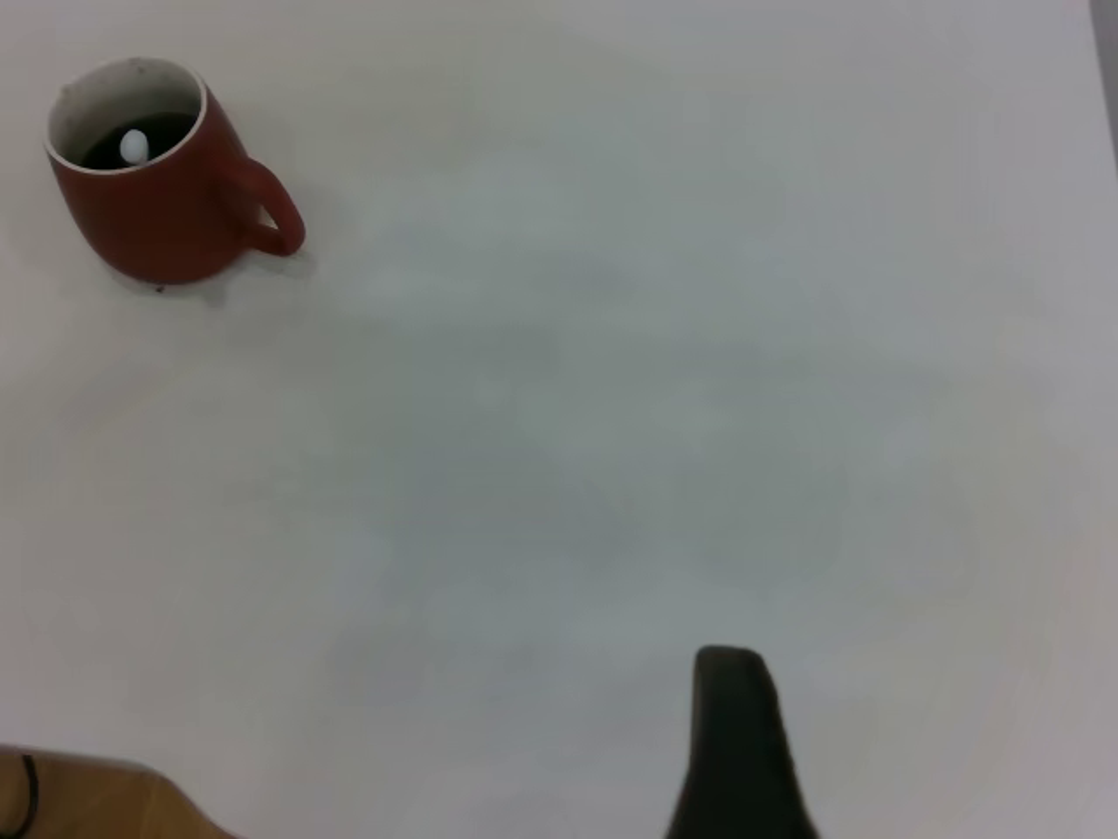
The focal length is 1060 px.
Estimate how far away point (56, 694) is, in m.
0.47
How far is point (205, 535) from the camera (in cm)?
50.4
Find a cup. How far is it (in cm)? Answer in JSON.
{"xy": [159, 194], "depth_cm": 52.2}
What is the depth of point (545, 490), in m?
0.51
